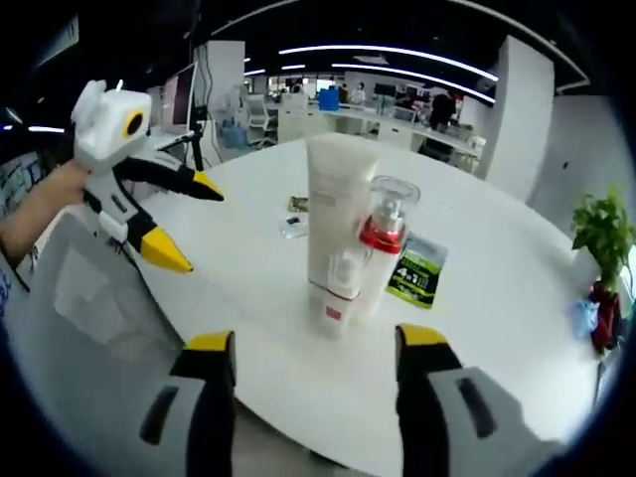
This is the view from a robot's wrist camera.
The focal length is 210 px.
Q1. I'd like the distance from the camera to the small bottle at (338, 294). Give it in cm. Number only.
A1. 16.6

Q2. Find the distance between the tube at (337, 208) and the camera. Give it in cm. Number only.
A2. 16.9

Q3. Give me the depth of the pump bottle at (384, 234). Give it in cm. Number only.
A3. 15.6

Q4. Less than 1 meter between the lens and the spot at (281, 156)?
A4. yes

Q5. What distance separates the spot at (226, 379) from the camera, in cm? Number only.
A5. 6.4

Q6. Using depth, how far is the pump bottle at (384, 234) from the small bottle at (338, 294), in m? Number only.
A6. 0.061

